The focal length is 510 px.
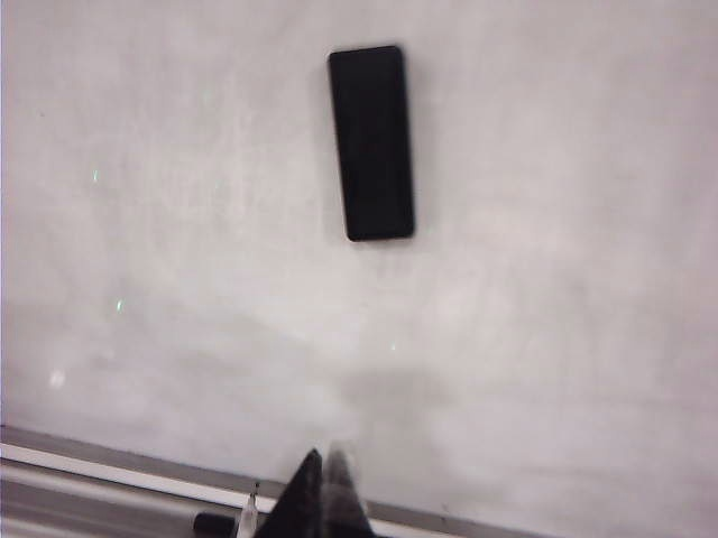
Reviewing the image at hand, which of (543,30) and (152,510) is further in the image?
(152,510)

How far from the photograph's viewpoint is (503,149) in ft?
1.142

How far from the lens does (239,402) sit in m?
0.452

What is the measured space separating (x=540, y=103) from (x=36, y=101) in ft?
1.221

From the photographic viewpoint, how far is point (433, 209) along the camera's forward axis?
36.8 cm

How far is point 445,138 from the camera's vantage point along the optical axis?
351 mm

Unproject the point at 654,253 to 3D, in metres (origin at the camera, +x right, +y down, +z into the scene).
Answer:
(0.200, -0.009, 0.355)

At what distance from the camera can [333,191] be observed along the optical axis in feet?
1.235

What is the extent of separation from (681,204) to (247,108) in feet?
1.002

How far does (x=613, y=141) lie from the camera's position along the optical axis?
1.102 feet

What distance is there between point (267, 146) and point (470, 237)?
162 mm

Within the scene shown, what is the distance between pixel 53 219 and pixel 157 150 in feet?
0.383

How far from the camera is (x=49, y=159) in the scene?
407 mm

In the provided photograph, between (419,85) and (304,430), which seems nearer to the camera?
(419,85)

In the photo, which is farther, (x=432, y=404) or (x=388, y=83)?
(x=432, y=404)

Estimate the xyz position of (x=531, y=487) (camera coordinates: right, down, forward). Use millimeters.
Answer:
(139, 185, 431)

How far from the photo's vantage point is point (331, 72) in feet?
1.115

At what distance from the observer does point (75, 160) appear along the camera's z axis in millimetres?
404

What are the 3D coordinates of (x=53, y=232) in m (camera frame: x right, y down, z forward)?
(-0.261, -0.029, 0.428)

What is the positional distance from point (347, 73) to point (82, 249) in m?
0.268

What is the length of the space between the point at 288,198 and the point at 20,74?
0.226m
